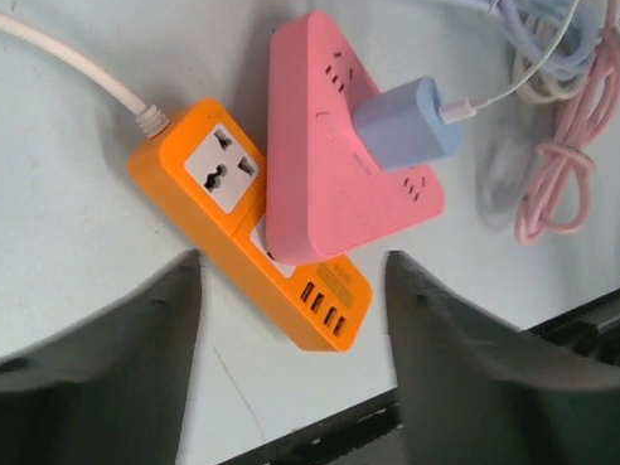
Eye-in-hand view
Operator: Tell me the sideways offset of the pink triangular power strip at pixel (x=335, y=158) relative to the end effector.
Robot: Right: 2.0 cm
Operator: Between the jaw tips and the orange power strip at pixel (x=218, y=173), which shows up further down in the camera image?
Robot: The jaw tips
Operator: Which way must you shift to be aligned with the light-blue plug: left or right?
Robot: Right
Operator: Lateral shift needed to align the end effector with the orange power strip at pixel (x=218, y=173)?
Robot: Left: 3.9 cm
